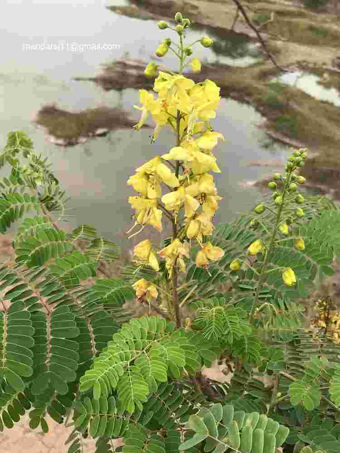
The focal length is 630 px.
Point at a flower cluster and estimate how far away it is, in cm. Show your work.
Pixel: (184, 165)
Edges: (170, 276), (179, 13)
Size in the image = √((179 - 170)² + (276 - 13)²) = 263 px
Real size ≈ 21.2 cm
Distance = focal length · real size / size in the image = 630 · 21.2 / 263 = 50.8 cm
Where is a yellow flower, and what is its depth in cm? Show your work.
Pixel: (159, 171)
Edges: (144, 163), (179, 183)
Size in the image = √((179 - 144)² + (183 - 163)²) = 40 px
Real size ≈ 3.2 cm
Distance = focal length · real size / size in the image = 630 · 3.2 / 40 = 50.4 cm
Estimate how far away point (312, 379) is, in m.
0.557
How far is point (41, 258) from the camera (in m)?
0.628
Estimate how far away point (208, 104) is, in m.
0.498
